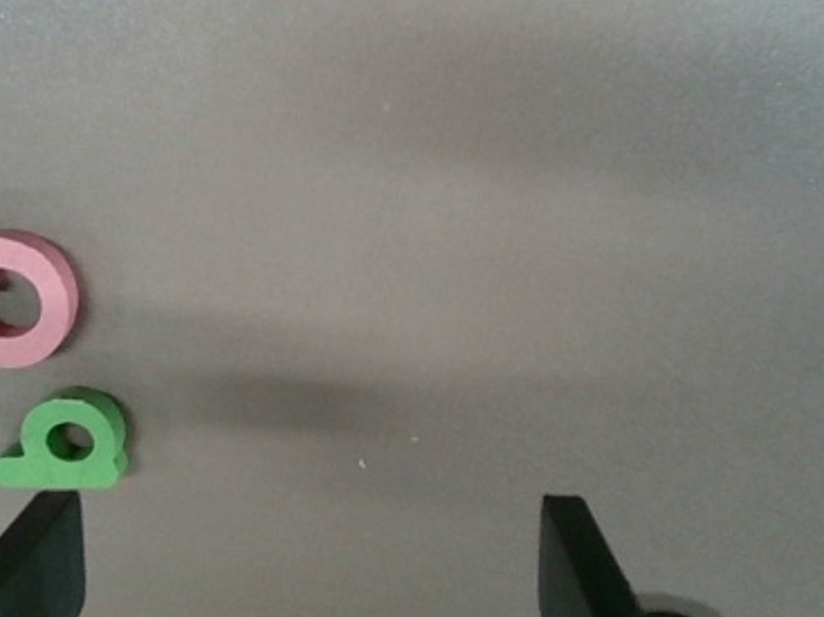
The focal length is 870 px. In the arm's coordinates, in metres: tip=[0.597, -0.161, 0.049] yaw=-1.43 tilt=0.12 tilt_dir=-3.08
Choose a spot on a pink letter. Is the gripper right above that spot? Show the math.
Pink letter: at (3, 295)
Going straight down, the gripper lands at: (324, 425)
Gap right in the picture ≈ -0.078 m
Gap up in the picture ≈ 0.035 m
Picture right, in the arm's axes = (cos(yaw), sin(yaw)) = (cos(-1.43), sin(-1.43)) = (0.140, -0.990)
Picture up, in the arm's axes = (-sin(yaw), cos(yaw)) = (0.990, 0.140)
Move = gap right * picture right + gap up * picture up = -0.078 * (0.140, -0.990) + 0.035 * (0.990, 0.140) = (0.024, 0.082) m
Target = tip + move = (0.597, -0.161) + (0.024, 0.082) = (0.621, -0.079) m
Length of the move = sqrt(0.024^2 + 0.082^2) = 0.085 m
Lined up (within 0.02 m)? 0.085 >= 0.02, so no
